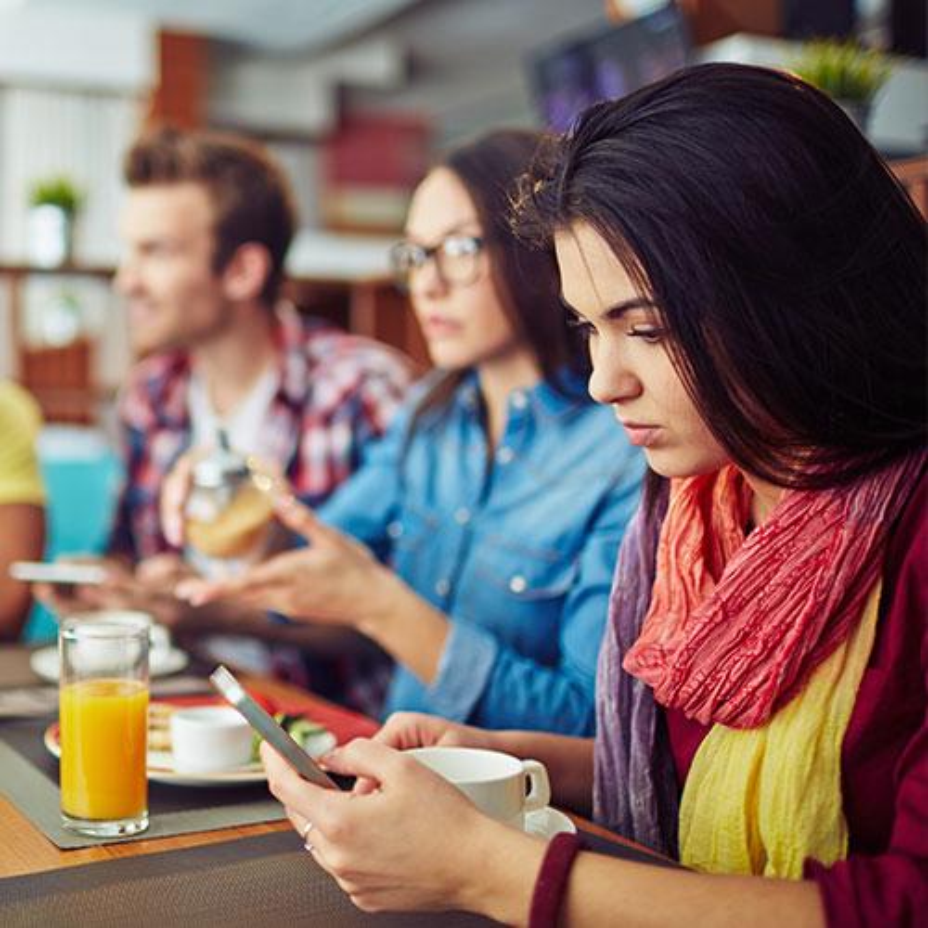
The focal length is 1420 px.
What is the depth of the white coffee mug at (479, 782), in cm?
106.7
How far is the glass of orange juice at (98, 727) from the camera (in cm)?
112.1
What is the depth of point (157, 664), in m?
1.759
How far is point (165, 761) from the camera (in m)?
1.228
